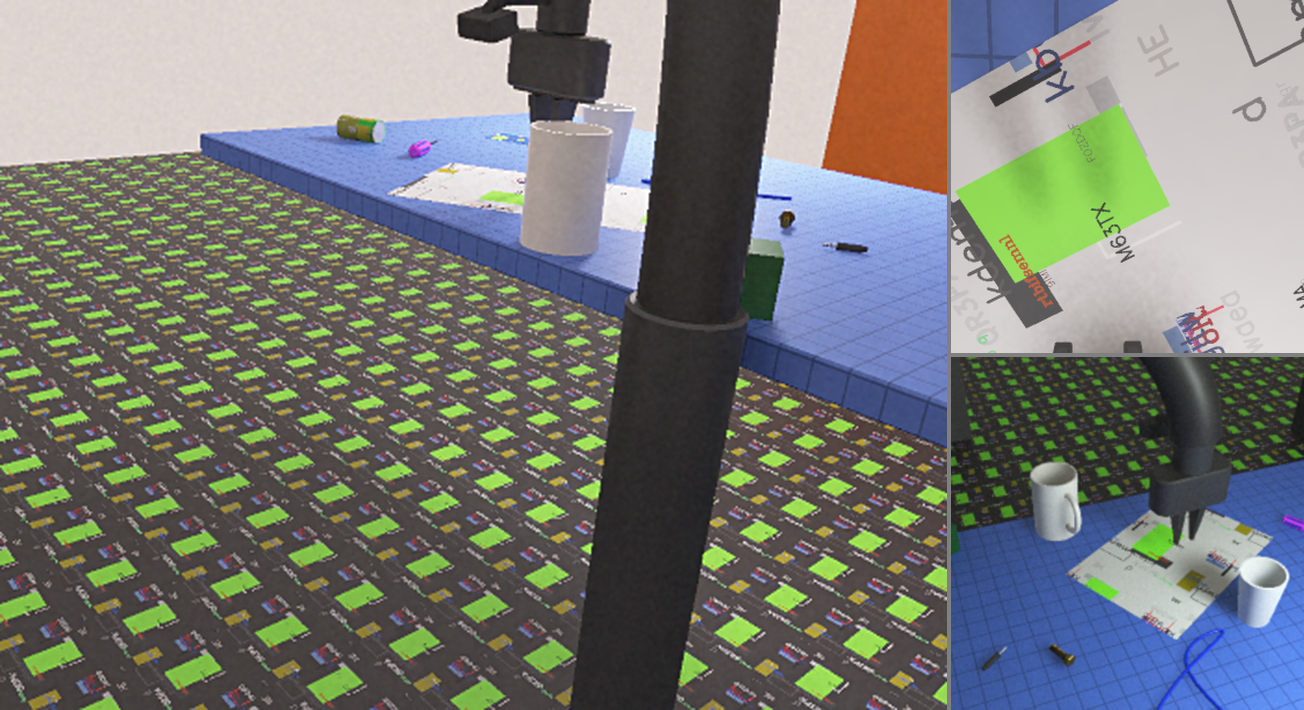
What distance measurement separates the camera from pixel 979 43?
0.16 metres

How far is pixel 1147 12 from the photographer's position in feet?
0.52

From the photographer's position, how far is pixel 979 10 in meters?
0.15

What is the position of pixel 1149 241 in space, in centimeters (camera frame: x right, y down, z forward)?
(1.0, 3.1, 18.5)

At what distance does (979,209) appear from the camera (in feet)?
0.57

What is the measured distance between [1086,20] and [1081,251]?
104 mm

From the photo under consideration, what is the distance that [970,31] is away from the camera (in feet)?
0.51

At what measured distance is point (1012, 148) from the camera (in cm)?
16.9

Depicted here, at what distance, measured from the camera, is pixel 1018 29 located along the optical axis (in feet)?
0.52

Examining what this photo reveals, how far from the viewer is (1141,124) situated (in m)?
0.17

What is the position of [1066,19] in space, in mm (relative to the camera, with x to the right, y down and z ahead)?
(-26, -65, 158)

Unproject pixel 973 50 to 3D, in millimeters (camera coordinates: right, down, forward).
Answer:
(-65, -53, 158)

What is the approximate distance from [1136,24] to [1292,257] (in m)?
0.13

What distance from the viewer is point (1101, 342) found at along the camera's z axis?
0.645 feet
